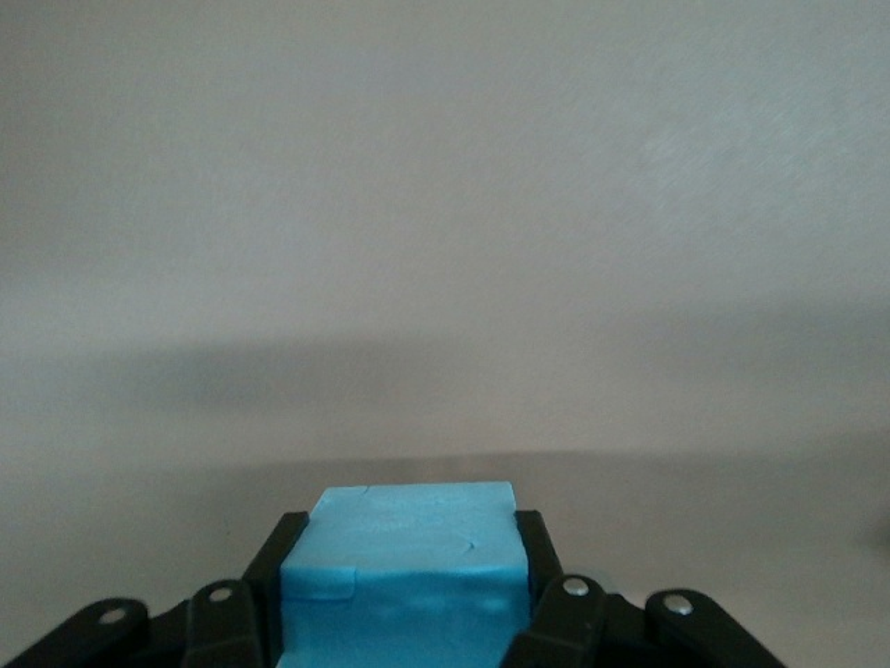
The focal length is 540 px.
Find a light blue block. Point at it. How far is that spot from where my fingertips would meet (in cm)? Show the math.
Where the fingertips would meet: pixel (413, 532), depth ≈ 16.4 cm
Light blue block: pixel (403, 576), depth ≈ 12.6 cm
Forward = object depth − fingertip depth = 12.6 − 16.4 = -3.8 cm
Right of the fingertips ≈ 0.0 cm
Down from the fingertips ≈ -0.3 cm
Straight-line distance = √(forward² + right² + down²) = √((-3.8)² + 0.0² + (-0.3)²) = 3.8 cm
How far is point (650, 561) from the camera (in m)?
0.225
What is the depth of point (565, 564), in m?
0.227
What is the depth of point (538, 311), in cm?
22.3
